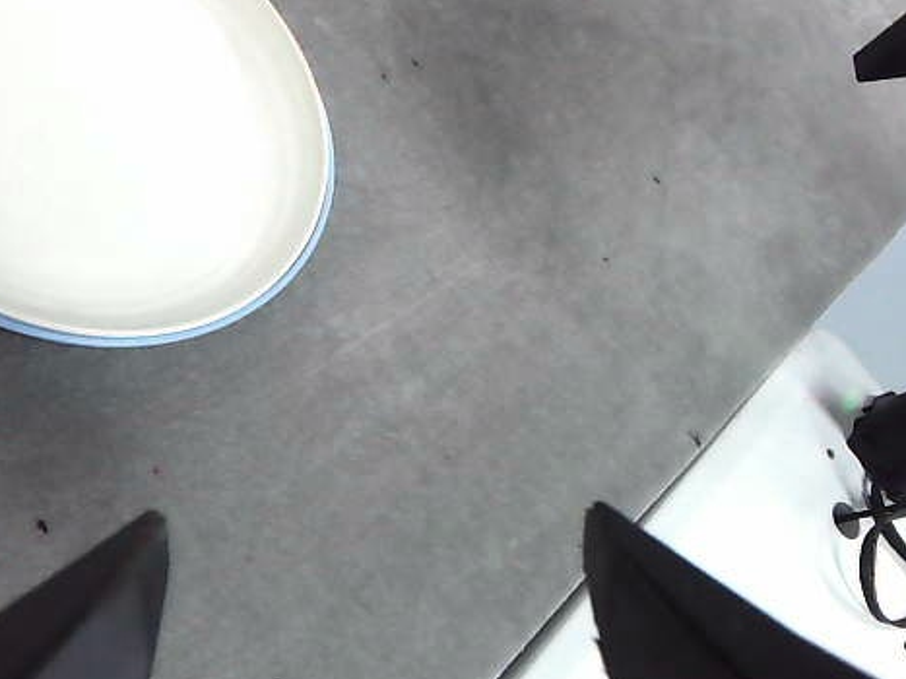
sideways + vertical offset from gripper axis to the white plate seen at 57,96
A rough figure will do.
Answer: It's 13 cm left and 3 cm up in the gripper's frame.
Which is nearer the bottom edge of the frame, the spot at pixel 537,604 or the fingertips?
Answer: The spot at pixel 537,604 is closer to the bottom edge than the fingertips.
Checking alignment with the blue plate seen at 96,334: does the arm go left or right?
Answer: I'd say left.
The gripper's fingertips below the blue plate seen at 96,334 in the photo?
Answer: Yes.
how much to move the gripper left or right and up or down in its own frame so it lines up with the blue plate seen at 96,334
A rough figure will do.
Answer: The sideways and vertical offset from the gripper's axis to the blue plate seen at 96,334 is 10 cm left and 5 cm down.
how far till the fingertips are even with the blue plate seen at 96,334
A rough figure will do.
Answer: 20 cm or so.
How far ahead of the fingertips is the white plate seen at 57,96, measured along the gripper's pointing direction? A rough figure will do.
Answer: Approx. 27 cm.
